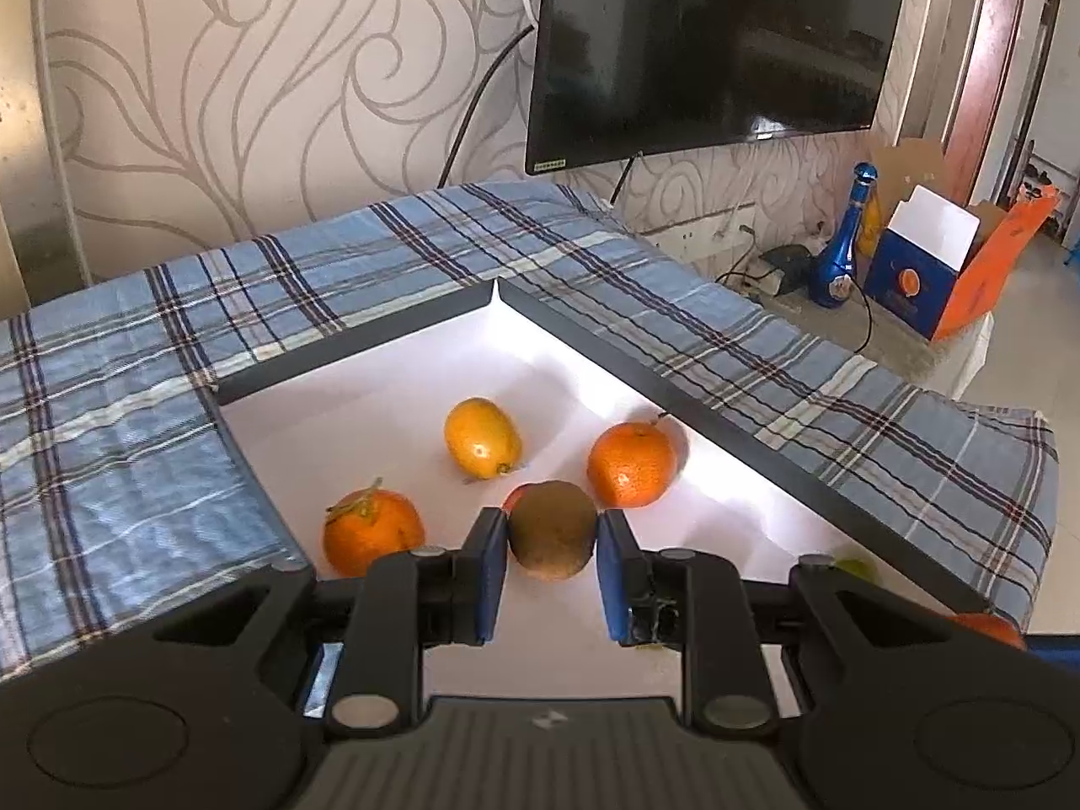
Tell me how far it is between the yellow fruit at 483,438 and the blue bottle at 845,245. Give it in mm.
1104

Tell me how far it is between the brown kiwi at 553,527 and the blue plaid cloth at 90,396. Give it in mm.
305

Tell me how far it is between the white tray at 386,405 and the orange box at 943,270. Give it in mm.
1217

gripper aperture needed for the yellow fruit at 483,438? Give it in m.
0.031

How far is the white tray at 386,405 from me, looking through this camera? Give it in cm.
30.7

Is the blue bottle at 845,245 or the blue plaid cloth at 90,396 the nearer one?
blue plaid cloth

